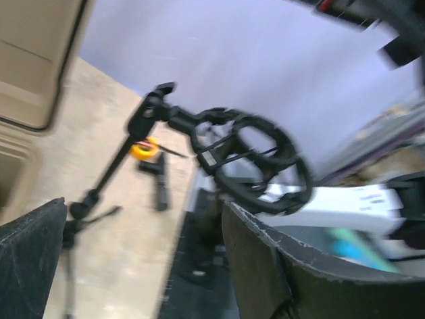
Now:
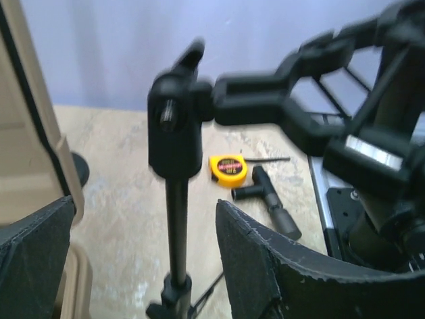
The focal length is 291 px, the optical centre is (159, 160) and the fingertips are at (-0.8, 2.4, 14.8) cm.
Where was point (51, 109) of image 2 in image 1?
[73, 62]
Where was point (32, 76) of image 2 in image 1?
[80, 36]
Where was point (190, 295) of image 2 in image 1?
[99, 206]
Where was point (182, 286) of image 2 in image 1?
[95, 199]
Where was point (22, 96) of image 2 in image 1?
[66, 45]
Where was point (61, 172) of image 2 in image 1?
[56, 101]
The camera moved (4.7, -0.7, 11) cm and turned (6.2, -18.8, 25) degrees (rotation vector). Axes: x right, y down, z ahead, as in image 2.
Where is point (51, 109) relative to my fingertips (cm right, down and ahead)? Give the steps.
Match in image 1: (73, 62)
Lens distortion: small
Corrected for the turn = (73, 62) rotated by (-6.2, 18.8, -25) degrees = (145, 122)
Parallax in x = 145 - 51 = 94 px
Pixels from centre = 145 - 159 = -14 px
Depth = (focal length * move right - pixels from centre * move ahead) / parallax = (291 * 4.7 - (-14) * 11) / 94 = (1367.7 - (-154)) / 94 = 1521.7 / 94 = 16.2 cm
Right of the camera = (x - centre x) * depth / focal length = (51 - 159) * 16.2 / 291 = -6.0 cm
Down from the camera = (y - centre y) * depth / focal length = (109 - 160) * 16.2 / 291 = -2.8 cm
Offset = (right, down, depth) - fingertips = (-6.0, -2.8, 16.2) - (-0.8, 2.4, 14.8) = (-5.2, -5.2, 1.4) cm
Between the fingers? no
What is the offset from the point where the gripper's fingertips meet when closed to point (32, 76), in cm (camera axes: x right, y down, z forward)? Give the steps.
Match in image 1: (80, 36)
Lens distortion: small
Corrected for the turn = (80, 36) rotated by (-6.2, 18.8, -25) degrees = (141, 98)
Parallax in x = 141 - 32 = 109 px
Pixels from centre = 141 - 159 = -18 px
Depth = (focal length * move right - pixels from centre * move ahead) / parallax = (291 * 4.7 - (-18) * 11) / 109 = (1367.7 - (-198)) / 109 = 1565.7 / 109 = 14.4 cm
Right of the camera = (x - centre x) * depth / focal length = (32 - 159) * 14.4 / 291 = -6.3 cm
Down from the camera = (y - centre y) * depth / focal length = (76 - 160) * 14.4 / 291 = -4.2 cm
Offset = (right, down, depth) - fingertips = (-6.3, -4.2, 14.4) - (-0.8, 2.4, 14.8) = (-5.5, -6.6, -0.4) cm
Between the fingers? no
